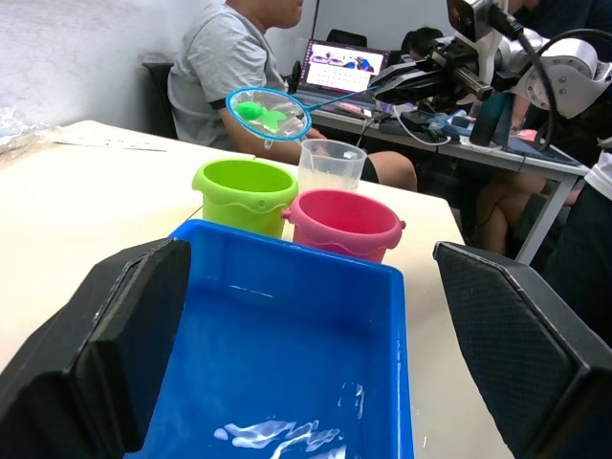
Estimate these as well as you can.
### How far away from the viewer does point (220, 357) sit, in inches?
The camera is 11.4 in from point (220, 357).

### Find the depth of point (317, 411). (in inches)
Depth: 10.2 in.

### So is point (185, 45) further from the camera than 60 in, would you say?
No

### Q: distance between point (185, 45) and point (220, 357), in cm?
About 89.3 cm.

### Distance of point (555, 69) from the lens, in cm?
Close to 32.8 cm.

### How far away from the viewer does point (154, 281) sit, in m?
Close to 0.071 m.

